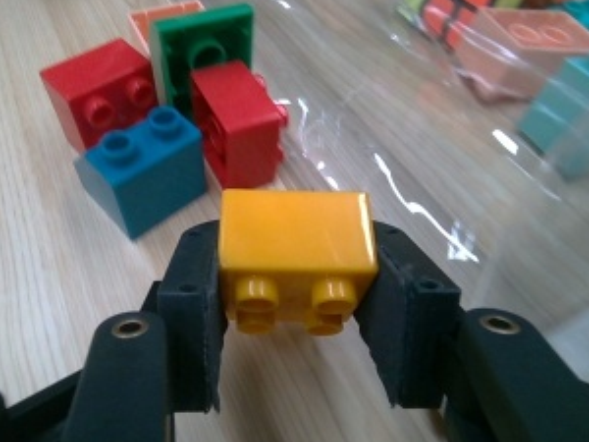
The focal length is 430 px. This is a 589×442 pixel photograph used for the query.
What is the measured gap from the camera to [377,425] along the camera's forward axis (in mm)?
113

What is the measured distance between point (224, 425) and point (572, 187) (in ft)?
0.50

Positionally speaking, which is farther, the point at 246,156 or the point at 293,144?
the point at 293,144

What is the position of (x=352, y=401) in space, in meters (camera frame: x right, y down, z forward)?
(0.015, 0.049, 0.116)

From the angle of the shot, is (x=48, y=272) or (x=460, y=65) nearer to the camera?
(x=48, y=272)

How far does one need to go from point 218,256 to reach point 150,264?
0.193 ft

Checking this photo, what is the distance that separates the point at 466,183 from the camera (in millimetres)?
167

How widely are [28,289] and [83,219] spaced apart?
0.094 ft

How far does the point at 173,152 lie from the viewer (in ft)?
0.40

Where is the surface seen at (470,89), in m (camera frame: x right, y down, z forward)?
(0.079, -0.059, 0.201)

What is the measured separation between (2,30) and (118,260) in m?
0.15

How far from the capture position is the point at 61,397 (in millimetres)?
61

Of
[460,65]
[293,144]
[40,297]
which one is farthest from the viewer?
[460,65]

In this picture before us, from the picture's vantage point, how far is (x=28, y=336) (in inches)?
4.47

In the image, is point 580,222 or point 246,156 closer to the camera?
point 246,156

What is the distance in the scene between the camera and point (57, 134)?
0.16 metres

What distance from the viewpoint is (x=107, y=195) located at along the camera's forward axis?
0.407 feet

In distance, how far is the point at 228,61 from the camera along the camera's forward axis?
0.14 m

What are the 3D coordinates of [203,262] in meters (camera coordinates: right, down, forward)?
(-0.017, 0.008, 0.079)

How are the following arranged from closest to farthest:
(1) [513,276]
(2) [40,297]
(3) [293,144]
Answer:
(2) [40,297] → (1) [513,276] → (3) [293,144]

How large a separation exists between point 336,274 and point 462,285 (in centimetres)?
7.8

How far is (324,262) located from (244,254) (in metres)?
0.01

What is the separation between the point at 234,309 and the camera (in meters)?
0.08
